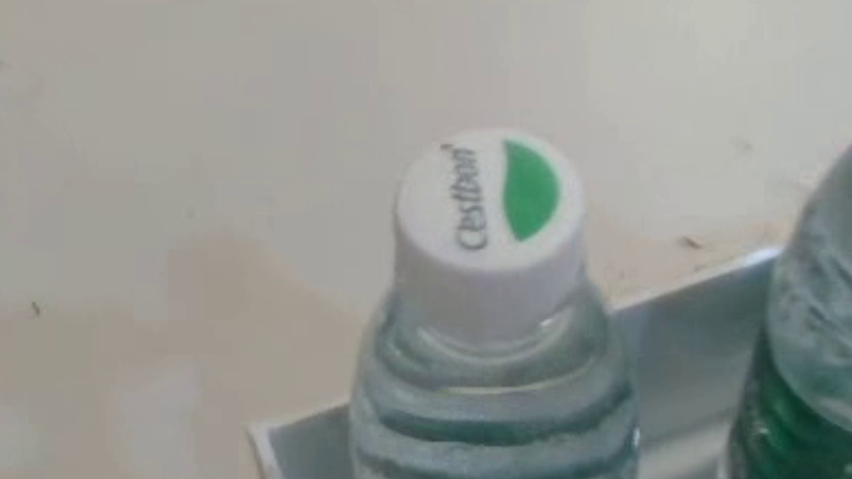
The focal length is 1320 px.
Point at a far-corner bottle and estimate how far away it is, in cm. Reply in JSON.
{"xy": [493, 458], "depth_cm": 25.6}
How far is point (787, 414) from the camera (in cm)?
30.4
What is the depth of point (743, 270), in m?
0.336
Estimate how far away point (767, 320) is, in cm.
30.2
